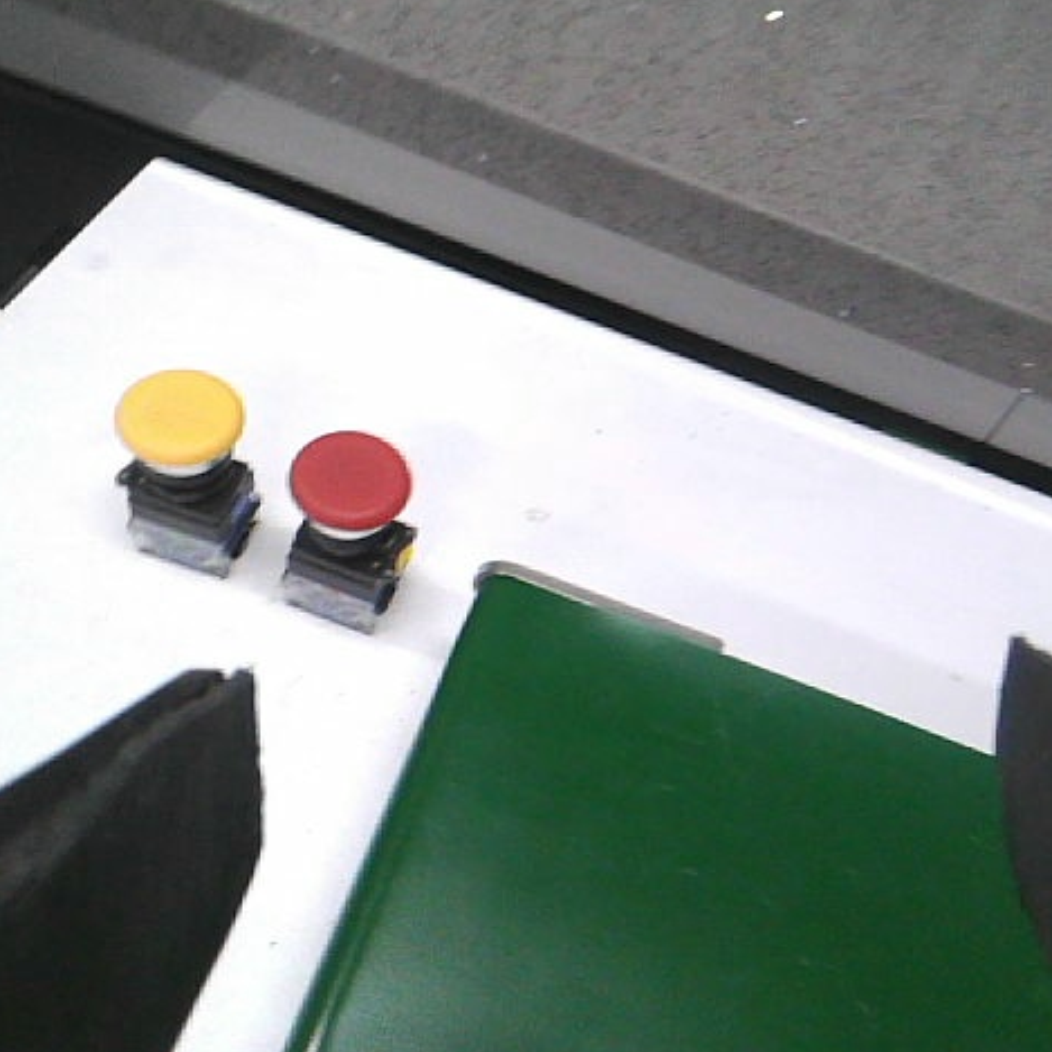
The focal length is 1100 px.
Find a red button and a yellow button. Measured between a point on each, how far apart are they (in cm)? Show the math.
Red button: pixel (348, 476), depth: about 34.7 cm
Yellow button: pixel (180, 418), depth: about 34.6 cm
Difference across the image: about 5.5 cm
Depth difference = 34.7 - 34.6 = 0.1 cm
Straight-line distance = sqrt(difference across the image^2 + depth difference^2) = sqrt(5.5^2 + 0.1^2) = 5.5 cm
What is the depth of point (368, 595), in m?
0.375
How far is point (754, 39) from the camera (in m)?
0.517
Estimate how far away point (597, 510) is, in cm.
45.3
